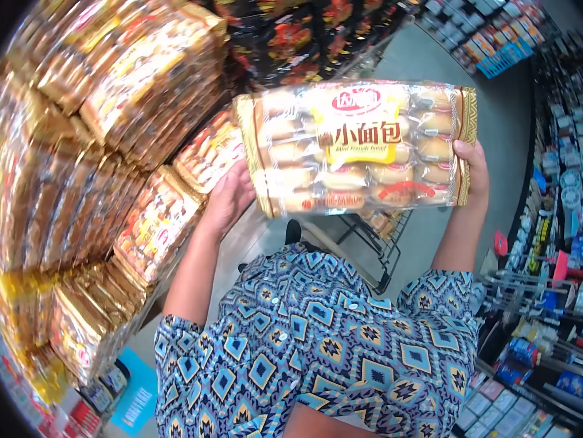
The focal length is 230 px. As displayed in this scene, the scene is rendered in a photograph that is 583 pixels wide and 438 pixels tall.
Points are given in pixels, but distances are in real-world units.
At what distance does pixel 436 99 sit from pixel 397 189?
0.14m

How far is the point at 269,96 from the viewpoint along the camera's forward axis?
0.27 metres

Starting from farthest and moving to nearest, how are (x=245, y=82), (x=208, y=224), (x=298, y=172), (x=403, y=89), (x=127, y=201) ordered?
(x=245, y=82), (x=127, y=201), (x=208, y=224), (x=298, y=172), (x=403, y=89)

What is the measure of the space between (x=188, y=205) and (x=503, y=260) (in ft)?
10.24

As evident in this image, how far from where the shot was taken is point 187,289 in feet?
1.17

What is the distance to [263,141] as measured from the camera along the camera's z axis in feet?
0.95

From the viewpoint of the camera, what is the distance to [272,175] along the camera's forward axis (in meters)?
0.32

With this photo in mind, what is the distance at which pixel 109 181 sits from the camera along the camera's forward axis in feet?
1.32

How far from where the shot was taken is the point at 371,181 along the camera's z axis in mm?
299

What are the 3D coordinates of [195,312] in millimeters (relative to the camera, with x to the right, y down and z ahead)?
(-181, 172, 365)

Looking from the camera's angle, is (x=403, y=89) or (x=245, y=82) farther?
(x=245, y=82)

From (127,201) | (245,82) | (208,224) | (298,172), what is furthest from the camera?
(245,82)

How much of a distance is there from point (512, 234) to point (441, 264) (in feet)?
9.13

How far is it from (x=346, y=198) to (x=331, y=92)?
0.15m

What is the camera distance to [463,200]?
0.27m

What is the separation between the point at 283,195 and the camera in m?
0.33

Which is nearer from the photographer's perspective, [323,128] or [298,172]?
[323,128]

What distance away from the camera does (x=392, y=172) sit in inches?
11.24

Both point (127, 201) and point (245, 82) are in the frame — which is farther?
point (245, 82)

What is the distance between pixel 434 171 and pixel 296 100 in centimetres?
22.0

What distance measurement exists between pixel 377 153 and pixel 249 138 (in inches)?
6.78

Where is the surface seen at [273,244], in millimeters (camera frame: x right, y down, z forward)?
(-116, 166, 1450)

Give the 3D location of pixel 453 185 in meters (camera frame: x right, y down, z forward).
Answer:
(0.237, -0.049, 0.265)
